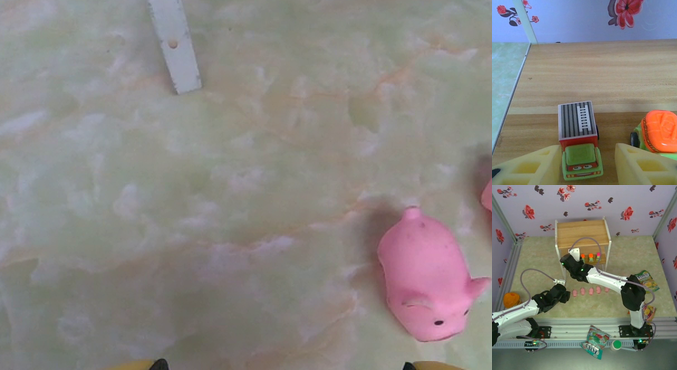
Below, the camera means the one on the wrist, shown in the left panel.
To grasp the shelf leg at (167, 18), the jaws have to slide left.
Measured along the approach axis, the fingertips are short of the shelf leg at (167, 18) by 10 centimetres.
